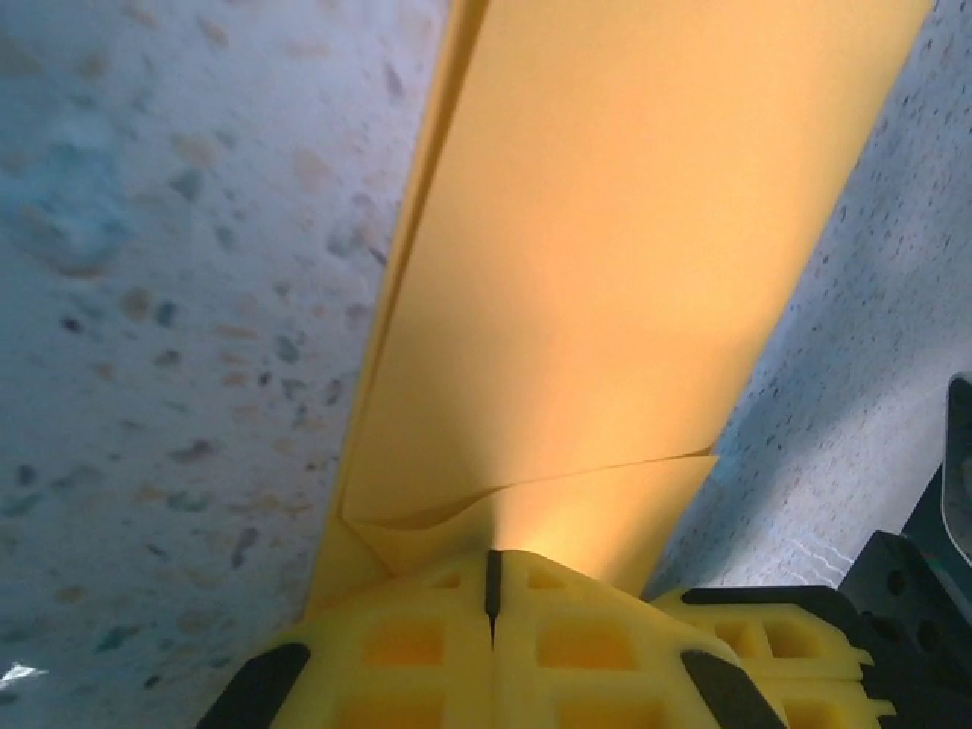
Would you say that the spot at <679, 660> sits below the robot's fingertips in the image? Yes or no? yes
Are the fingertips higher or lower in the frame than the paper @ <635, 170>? lower
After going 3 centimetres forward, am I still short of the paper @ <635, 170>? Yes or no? no
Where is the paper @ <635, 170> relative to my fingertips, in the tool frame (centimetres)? right 2 centimetres, up 6 centimetres, forward 1 centimetre
